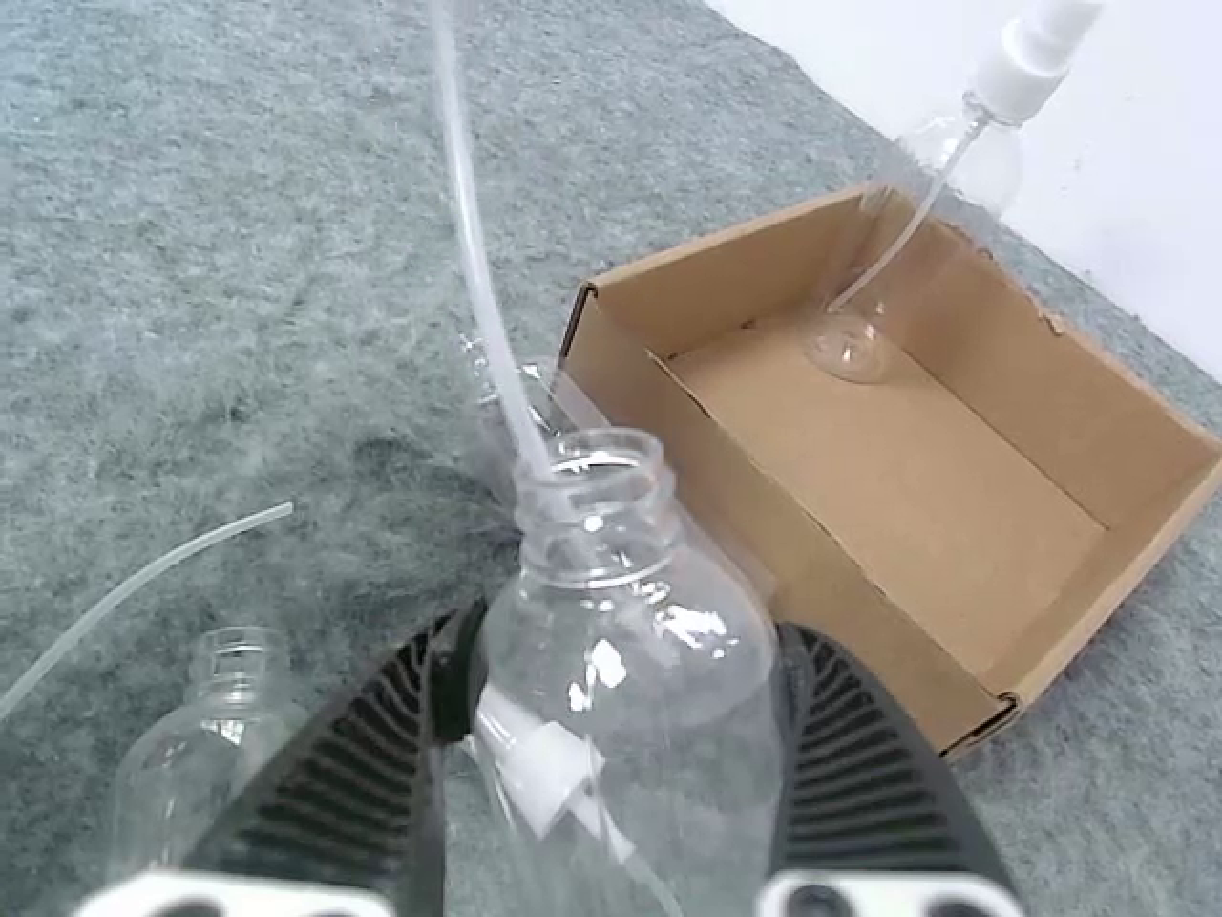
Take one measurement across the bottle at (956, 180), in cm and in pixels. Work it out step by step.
Actual size ~ 4.9 cm
Opposite edges: (901, 140), (1001, 213)
Apparent size = sqrt((1001 - 901)**2 + (213 - 140)**2) = 124 px
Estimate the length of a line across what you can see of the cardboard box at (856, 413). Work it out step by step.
Actual size ~ 19.2 cm
Opposite edges: (659, 254), (1106, 616)
Apparent size = sqrt((1106 - 659)**2 + (616 - 254)**2) = 575 px
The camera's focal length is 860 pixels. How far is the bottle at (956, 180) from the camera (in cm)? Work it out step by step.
Depth = focal length * actual size / apparent size = 860 * 4.9 / 124 = 34.0 cm
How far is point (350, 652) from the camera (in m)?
0.24
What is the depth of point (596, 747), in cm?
12.1
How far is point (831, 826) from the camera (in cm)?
8.6
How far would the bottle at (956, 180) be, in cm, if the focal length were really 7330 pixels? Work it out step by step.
Depth = focal length * actual size / apparent size = 7330 * 4.9 / 124 = 289.7 cm
